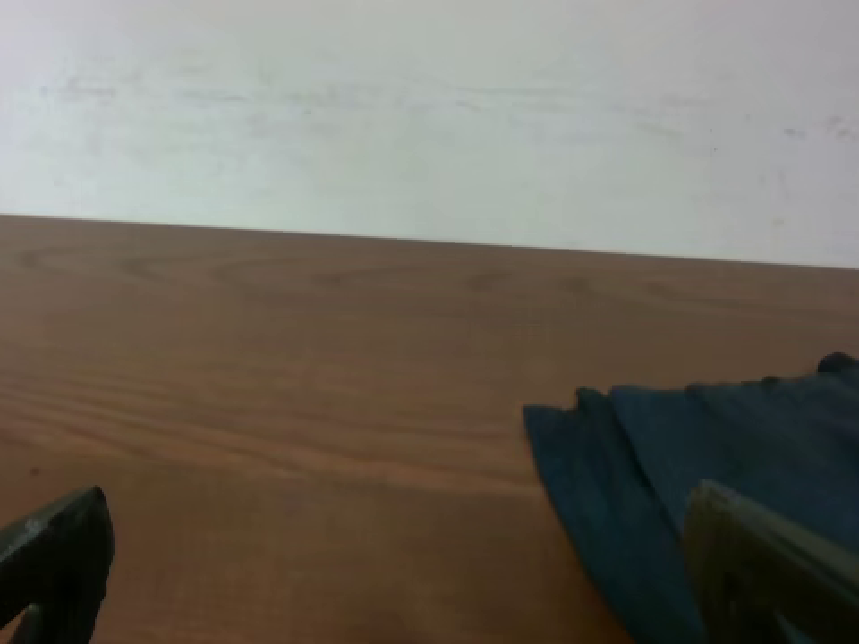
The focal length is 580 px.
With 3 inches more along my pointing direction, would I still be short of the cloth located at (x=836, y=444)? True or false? true
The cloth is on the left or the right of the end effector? right
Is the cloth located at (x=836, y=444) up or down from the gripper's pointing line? down
